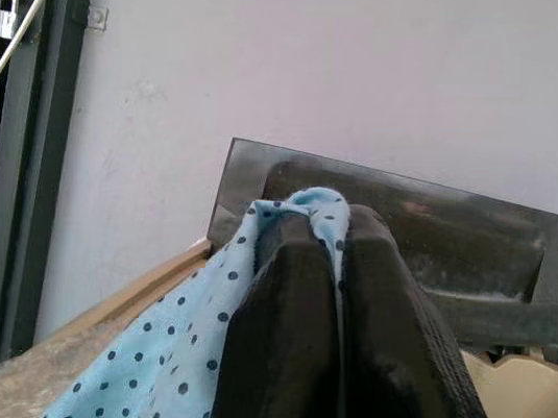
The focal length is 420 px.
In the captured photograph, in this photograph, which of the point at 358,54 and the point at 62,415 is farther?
the point at 358,54

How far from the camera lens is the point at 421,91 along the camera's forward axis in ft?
1.969

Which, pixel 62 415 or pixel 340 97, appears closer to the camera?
pixel 62 415

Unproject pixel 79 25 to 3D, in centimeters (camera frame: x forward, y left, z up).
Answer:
(65.4, 31.1, 28.6)

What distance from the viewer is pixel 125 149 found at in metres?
0.686

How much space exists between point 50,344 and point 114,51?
0.531 metres

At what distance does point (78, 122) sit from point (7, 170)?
129mm

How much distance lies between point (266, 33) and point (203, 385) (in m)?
0.631

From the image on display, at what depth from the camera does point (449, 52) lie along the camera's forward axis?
0.587 meters

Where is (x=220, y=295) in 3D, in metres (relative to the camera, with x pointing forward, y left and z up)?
(0.088, 0.012, -0.018)

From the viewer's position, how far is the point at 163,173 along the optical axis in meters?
0.680

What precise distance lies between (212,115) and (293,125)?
129 millimetres

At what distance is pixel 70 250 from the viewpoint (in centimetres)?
73.0

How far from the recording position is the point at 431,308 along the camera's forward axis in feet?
0.215

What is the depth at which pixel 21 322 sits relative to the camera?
733 mm

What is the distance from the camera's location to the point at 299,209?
0.311 ft

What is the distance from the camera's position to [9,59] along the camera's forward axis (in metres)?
0.635

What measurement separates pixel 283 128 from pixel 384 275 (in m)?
0.590

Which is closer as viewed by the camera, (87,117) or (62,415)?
(62,415)

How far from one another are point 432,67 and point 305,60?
184mm

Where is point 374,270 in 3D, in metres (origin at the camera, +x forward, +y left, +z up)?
(0.068, -0.015, -0.010)
